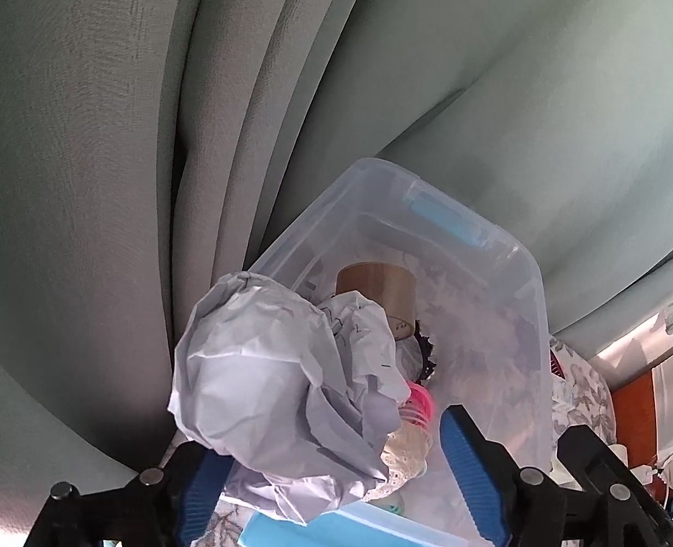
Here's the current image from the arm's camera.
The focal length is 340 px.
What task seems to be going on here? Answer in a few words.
Moving an item in or out of a bin
Length of the straight line joining the spot at (231, 204) and the spot at (383, 518), in cm? Format: JSON
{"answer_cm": 22.0}
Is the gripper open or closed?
The gripper is open, with its two fingers spread apart.
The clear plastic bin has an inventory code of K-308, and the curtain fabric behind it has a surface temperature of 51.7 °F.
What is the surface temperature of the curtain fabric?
The curtain fabric's surface temperature is 51.7 °F.
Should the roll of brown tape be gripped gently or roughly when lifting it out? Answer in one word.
Gently
